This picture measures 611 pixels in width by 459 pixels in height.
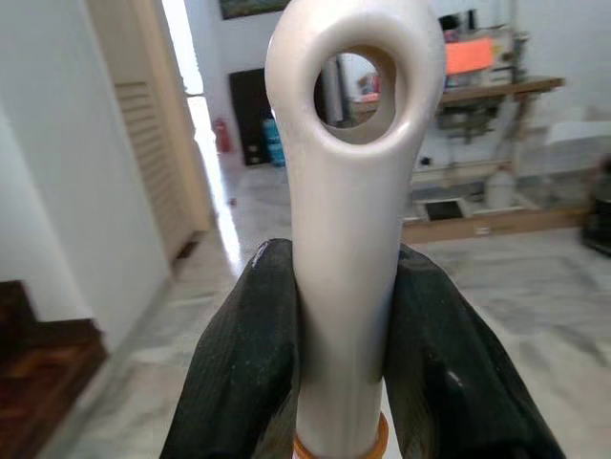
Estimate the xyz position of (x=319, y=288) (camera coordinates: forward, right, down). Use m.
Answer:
(0.070, 0.002, 0.011)

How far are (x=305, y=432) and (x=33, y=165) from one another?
117.8 centimetres

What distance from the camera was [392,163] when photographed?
0.205 feet

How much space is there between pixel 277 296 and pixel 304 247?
0.01m

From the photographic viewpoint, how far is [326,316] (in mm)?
72

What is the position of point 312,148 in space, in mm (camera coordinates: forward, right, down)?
(61, 0, -13)

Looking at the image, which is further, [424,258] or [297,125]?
[424,258]

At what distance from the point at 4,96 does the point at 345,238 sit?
3.978ft

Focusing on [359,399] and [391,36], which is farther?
[359,399]

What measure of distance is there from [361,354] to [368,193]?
0.110 feet

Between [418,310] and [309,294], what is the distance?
0.064 ft

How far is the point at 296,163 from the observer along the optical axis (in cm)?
6.4

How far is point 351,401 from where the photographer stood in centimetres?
8.4

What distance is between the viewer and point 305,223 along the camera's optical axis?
6.8cm

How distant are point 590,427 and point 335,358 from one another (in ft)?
3.76

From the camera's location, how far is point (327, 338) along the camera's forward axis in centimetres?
7.4

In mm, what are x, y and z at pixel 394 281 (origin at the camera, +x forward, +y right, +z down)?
(75, 16, 10)

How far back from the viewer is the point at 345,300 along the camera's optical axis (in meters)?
0.07

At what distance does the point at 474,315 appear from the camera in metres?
0.07

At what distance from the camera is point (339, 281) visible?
0.225 feet
